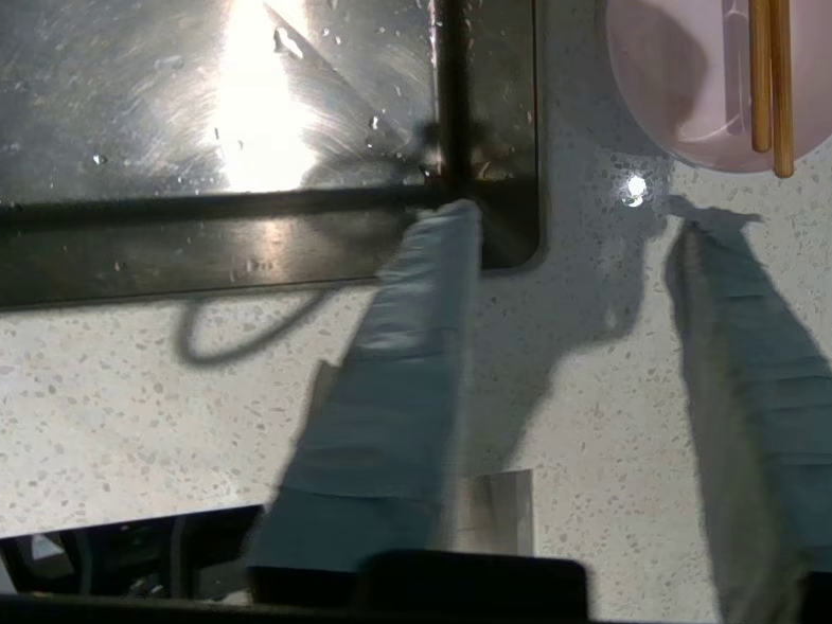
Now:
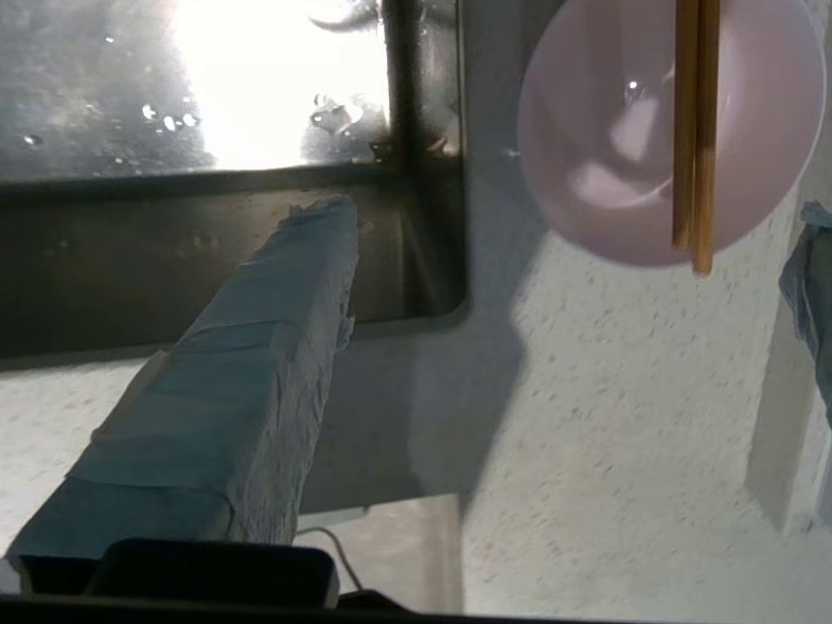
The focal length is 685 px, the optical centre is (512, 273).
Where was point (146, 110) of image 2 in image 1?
[207, 132]
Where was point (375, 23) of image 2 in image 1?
[428, 51]
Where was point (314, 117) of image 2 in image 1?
[368, 138]
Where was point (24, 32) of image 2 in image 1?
[105, 58]
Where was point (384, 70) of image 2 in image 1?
[435, 94]
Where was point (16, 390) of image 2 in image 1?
[90, 326]
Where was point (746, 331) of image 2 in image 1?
[820, 282]
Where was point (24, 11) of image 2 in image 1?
[107, 39]
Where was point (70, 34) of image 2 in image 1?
[146, 60]
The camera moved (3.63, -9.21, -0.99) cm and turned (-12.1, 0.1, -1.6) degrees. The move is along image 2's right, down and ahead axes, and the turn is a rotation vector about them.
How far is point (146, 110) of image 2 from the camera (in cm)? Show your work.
Same point in image 1: (207, 132)
Lens distortion: small
Corrected for the turn = (207, 132) rotated by (12.1, -0.1, 1.6) degrees = (190, -38)
Shift in y = -38 - 110 = -148 px
Pixels from centre = -38 - 273 = -311 px
Depth = (focal length * move down - pixels from centre * move ahead) / shift = (685 * (-9.21) - (-311) * (-0.99)) / (-148) = (-6308.85 - 307.89) / (-148) = -6616.74 / (-148) = 44.7 cm
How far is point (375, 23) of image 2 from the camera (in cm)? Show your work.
Same point in image 1: (428, 51)
Lens distortion: small
Corrected for the turn = (428, 51) rotated by (12.1, -0.1, 1.6) degrees = (427, -126)
Shift in y = -126 - 23 = -149 px
Pixels from centre = -126 - 273 = -399 px
Depth = (focal length * move down - pixels from centre * move ahead) / shift = (685 * (-9.21) - (-399) * (-0.99)) / (-149) = (-6308.85 - 395.01) / (-149) = -6703.86 / (-149) = 45.0 cm
